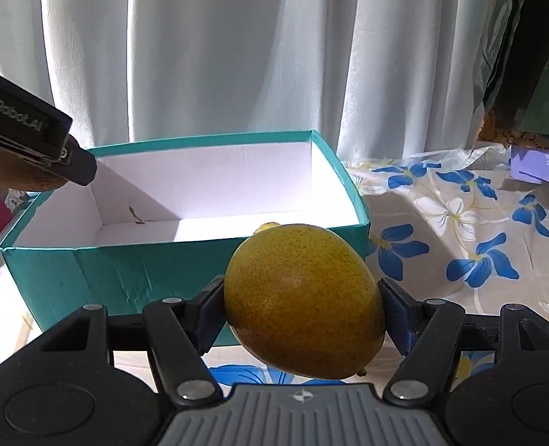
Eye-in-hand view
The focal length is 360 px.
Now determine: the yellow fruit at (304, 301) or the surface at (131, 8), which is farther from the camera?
The surface at (131, 8).
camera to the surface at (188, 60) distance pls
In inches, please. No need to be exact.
19 in.
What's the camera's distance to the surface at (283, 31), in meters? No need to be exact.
0.48 m.
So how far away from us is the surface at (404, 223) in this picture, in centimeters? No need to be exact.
43 cm.
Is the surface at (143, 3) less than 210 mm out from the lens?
No.
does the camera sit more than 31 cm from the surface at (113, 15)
Yes.
